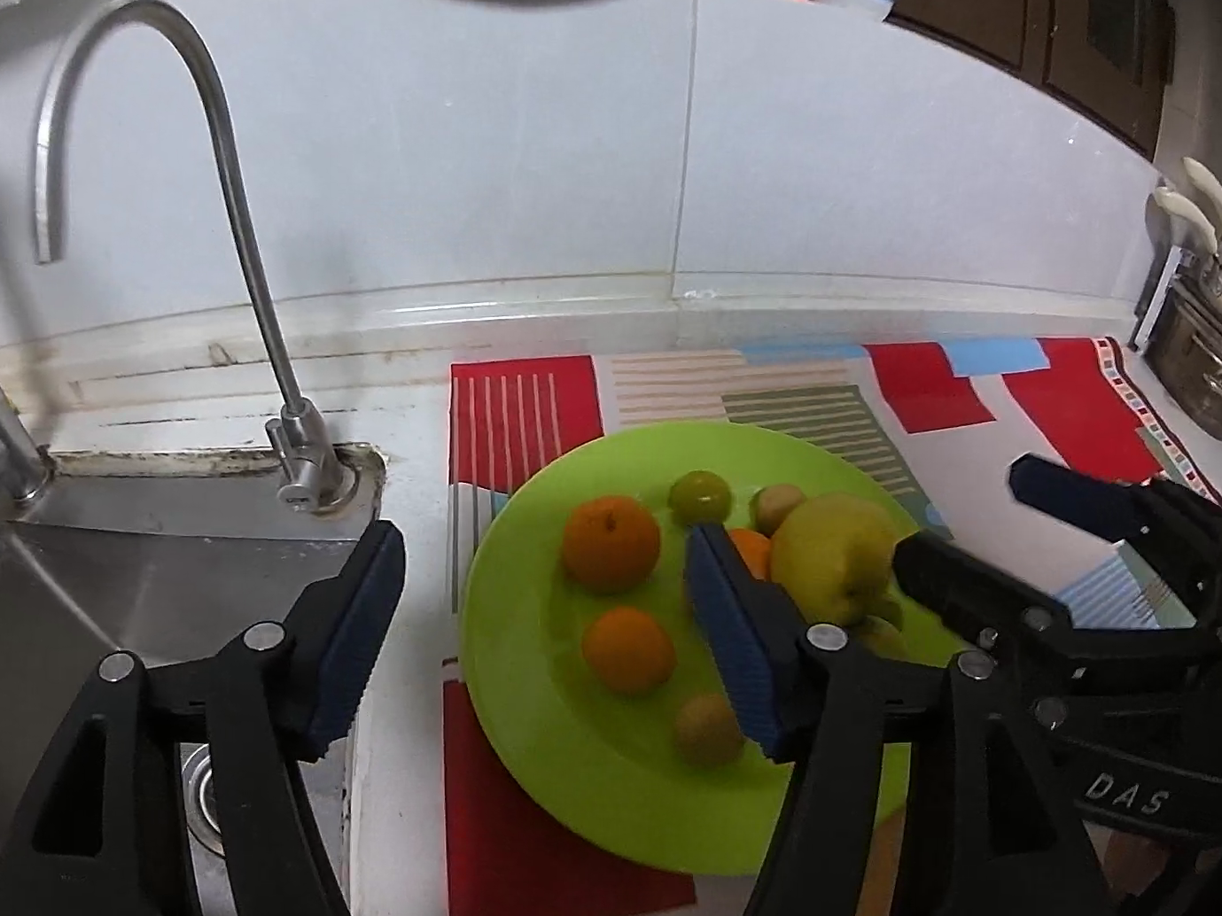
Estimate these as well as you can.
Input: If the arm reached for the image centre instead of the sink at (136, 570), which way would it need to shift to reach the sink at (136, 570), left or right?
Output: Left
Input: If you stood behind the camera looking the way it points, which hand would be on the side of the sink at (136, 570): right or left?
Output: Left
